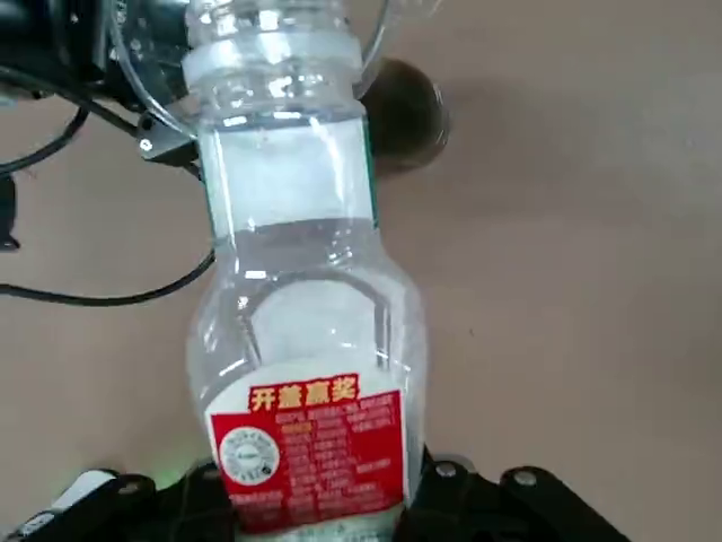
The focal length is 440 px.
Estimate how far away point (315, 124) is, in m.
0.091
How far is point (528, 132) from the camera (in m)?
0.473
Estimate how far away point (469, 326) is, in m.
0.527
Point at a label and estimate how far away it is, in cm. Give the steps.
Pixel: (311, 454)
Edges: (220, 465), (403, 436)
Size in the image = √((403 - 220)² + (465 - 436)²) = 185 px
Physical size ≈ 3.9 cm
Depth = focal length × physical size / size in the image = 440 × 3.9 / 185 = 9.3 cm
